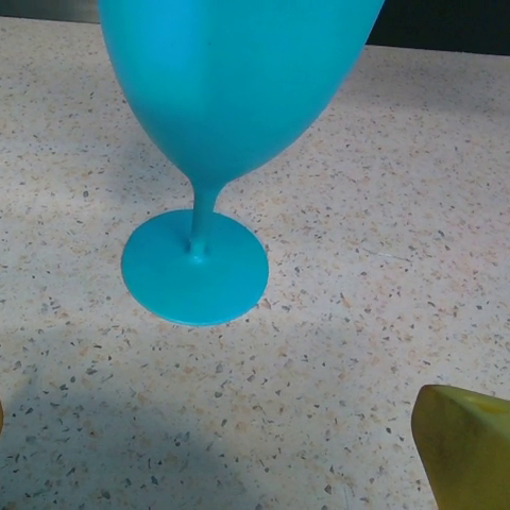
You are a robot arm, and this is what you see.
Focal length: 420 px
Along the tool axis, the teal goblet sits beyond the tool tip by 4.5 inches.
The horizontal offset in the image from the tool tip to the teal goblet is 0.2 inches to the left.
